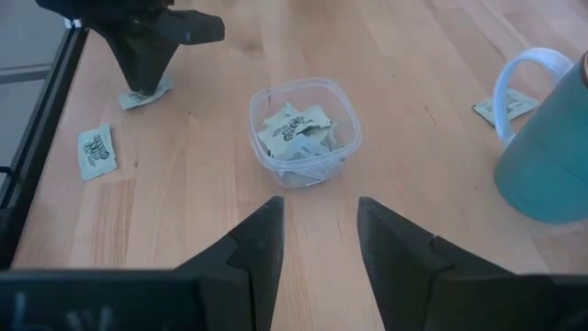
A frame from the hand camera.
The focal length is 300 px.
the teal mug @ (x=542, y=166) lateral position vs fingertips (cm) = right: 17.1
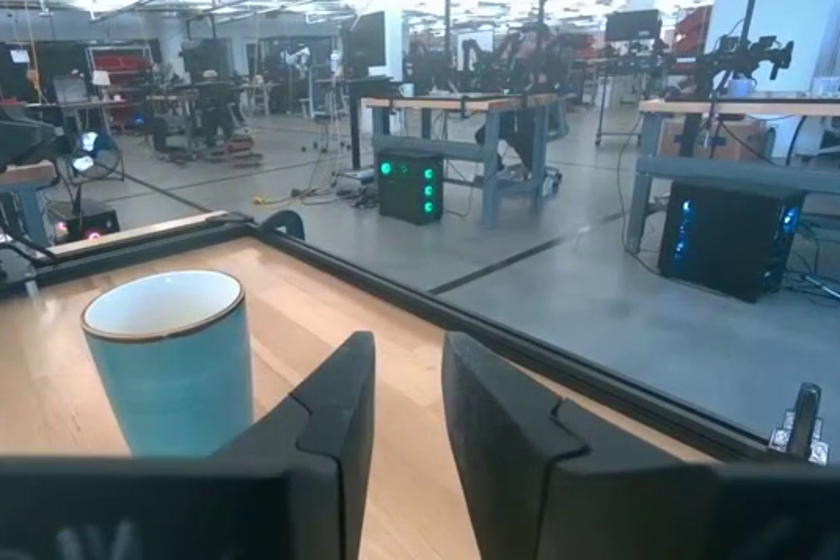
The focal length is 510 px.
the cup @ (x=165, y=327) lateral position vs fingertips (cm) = left: 11.2
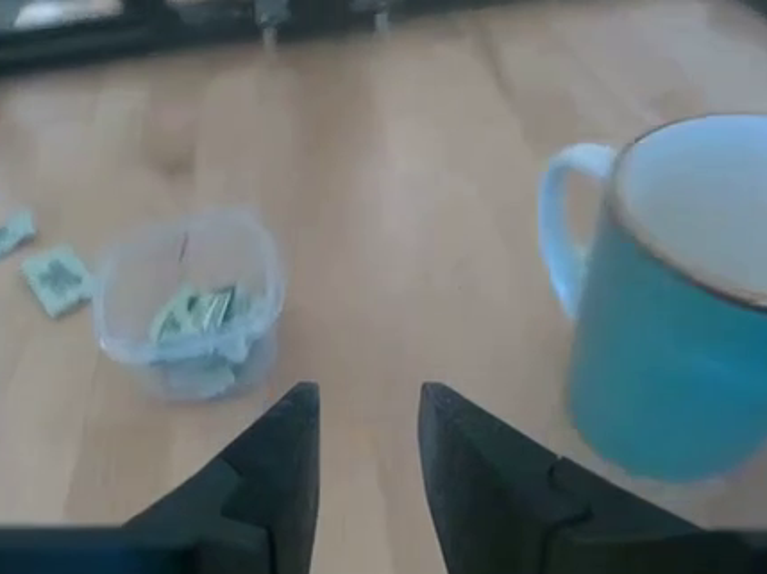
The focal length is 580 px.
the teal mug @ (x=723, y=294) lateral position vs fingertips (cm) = right: 9.8
